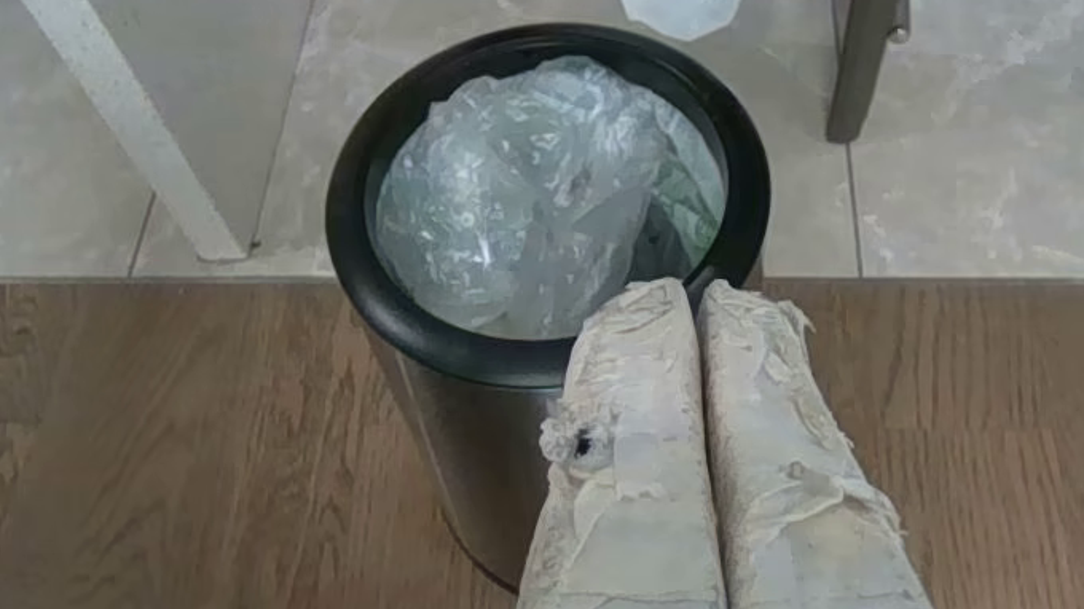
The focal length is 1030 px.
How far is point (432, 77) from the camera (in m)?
0.520
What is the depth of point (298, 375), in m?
0.826
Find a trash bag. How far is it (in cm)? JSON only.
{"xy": [553, 200], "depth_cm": 48.2}
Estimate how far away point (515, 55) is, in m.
0.525
